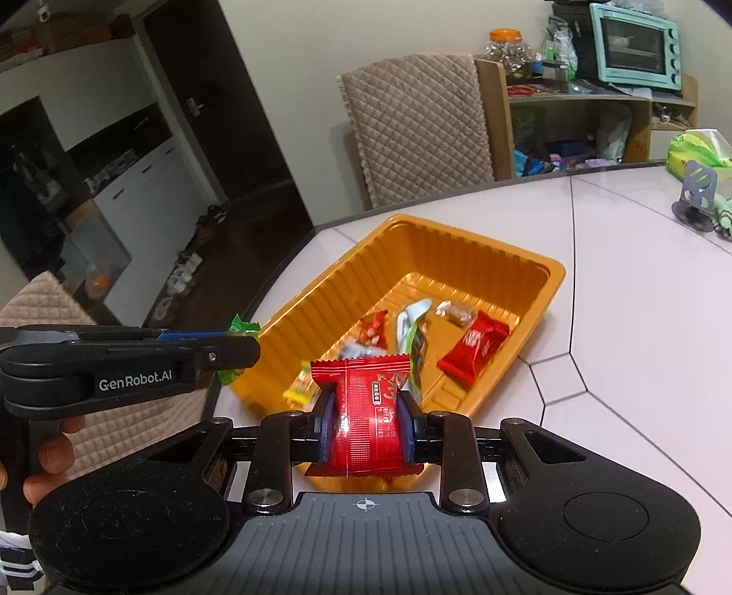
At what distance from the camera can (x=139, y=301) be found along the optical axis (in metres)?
1.801

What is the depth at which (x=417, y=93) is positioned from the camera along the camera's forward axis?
0.880 metres

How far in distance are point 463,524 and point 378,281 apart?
35.0 centimetres

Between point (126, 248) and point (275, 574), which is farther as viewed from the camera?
point (126, 248)

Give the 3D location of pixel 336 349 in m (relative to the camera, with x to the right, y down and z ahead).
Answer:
(-0.030, 0.036, 0.368)

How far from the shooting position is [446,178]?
1.055 meters

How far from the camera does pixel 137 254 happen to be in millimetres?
1825

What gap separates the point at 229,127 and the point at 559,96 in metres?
2.536

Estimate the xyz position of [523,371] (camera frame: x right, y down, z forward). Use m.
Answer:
(0.147, 0.051, 0.289)

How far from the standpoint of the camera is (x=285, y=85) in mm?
1021

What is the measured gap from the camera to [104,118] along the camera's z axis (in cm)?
150.8

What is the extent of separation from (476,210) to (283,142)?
3.301 ft

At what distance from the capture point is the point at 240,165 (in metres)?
2.625

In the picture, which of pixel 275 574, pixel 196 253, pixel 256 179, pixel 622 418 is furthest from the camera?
pixel 256 179

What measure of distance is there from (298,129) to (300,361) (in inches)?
44.30

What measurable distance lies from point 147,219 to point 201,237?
0.512 m

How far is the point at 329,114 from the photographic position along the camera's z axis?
112.0 centimetres

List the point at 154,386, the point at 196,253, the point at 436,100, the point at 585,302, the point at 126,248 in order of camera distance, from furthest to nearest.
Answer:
1. the point at 196,253
2. the point at 126,248
3. the point at 436,100
4. the point at 585,302
5. the point at 154,386

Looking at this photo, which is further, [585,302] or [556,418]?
[585,302]

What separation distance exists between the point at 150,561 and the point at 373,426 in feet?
0.314

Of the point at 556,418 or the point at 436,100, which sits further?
the point at 436,100

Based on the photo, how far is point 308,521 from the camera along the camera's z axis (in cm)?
5.1

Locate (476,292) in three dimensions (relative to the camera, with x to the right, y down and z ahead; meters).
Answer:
(0.121, -0.026, 0.358)
